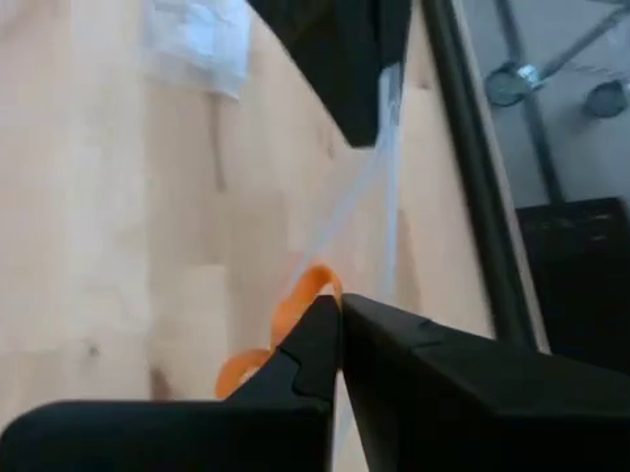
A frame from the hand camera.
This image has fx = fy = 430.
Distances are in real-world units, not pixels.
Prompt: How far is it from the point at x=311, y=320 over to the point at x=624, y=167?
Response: 1.737m

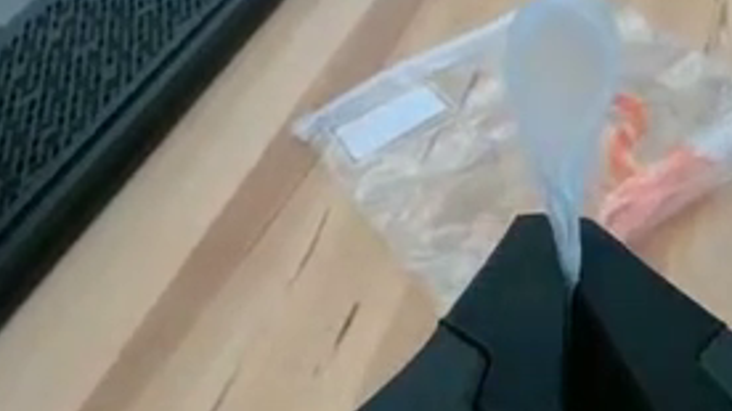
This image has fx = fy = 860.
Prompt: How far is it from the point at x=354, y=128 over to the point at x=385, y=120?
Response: 0.014m

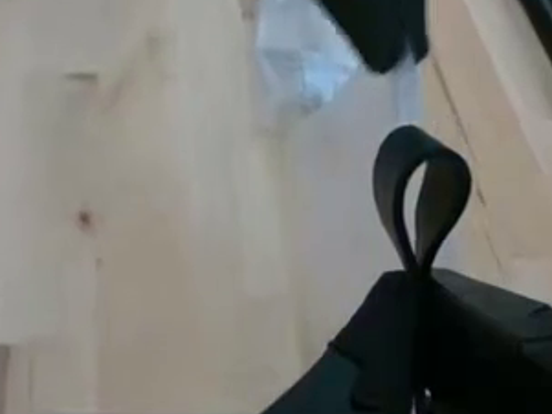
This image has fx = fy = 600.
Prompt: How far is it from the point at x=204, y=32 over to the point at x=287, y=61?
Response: 0.057m

